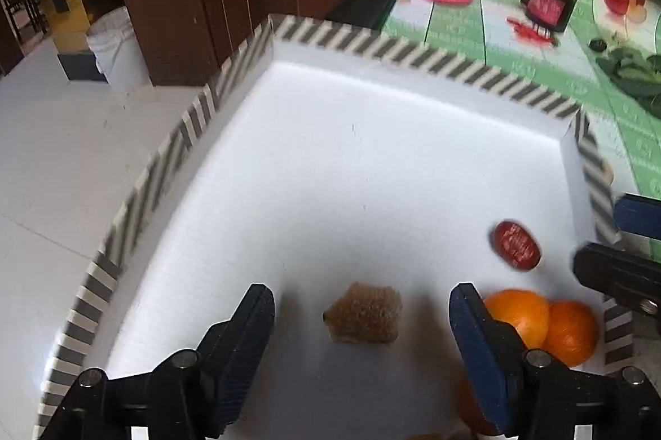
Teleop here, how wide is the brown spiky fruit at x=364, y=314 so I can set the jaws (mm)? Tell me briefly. The physical width of the brown spiky fruit at x=364, y=314 comes out to 28 millimeters.
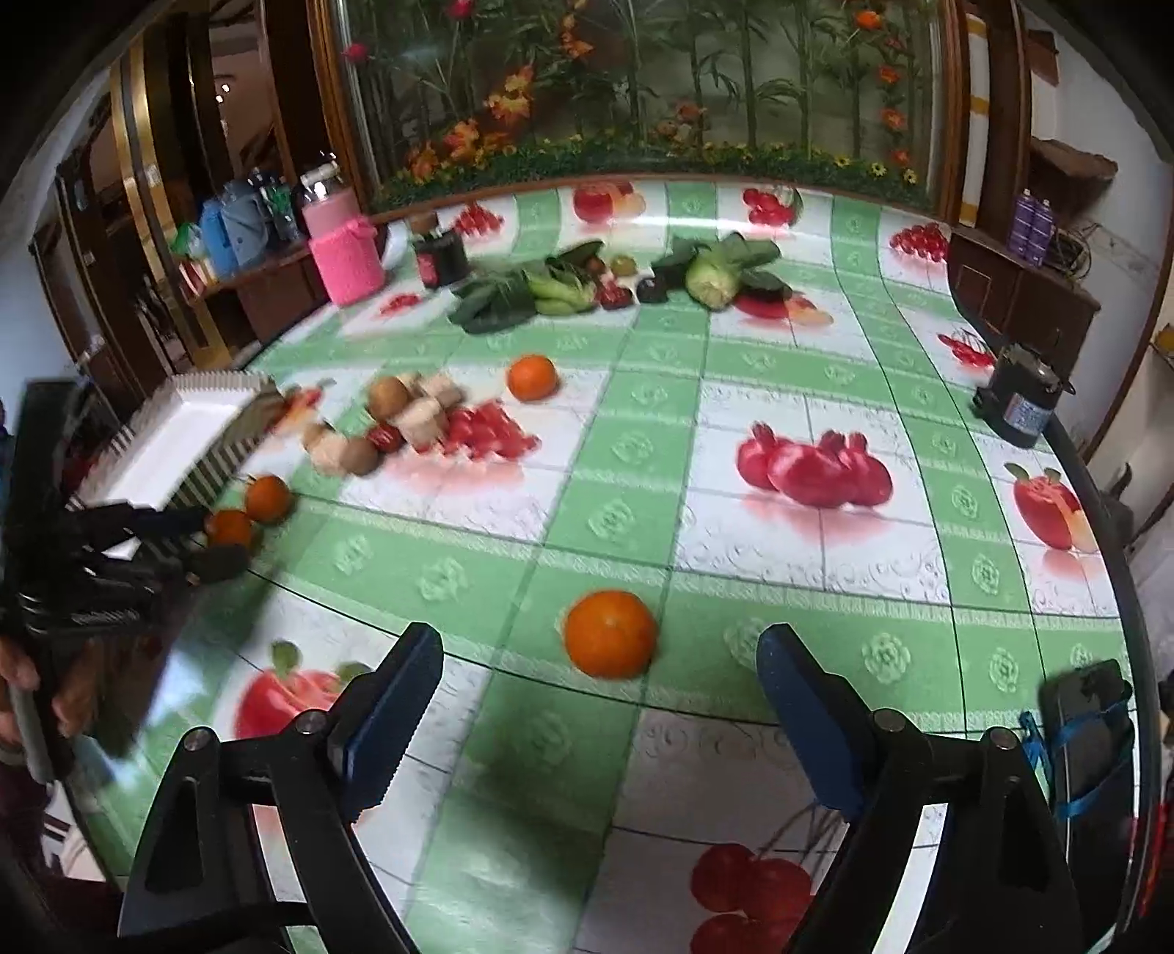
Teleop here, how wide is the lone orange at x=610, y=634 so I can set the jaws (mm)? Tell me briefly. The physical width of the lone orange at x=610, y=634 comes out to 34 millimeters.
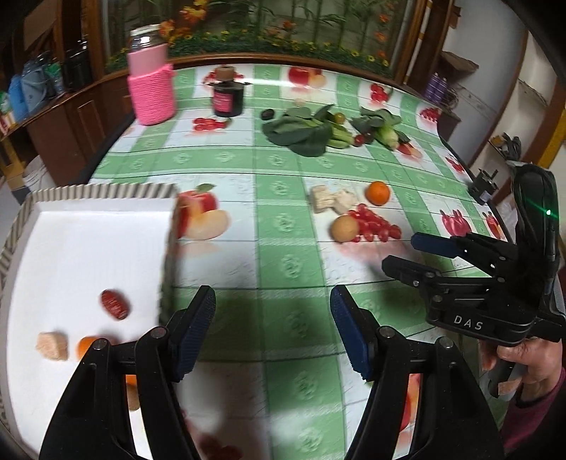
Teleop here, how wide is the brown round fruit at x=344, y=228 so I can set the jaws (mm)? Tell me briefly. The physical width of the brown round fruit at x=344, y=228 comes out to 29 millimeters.
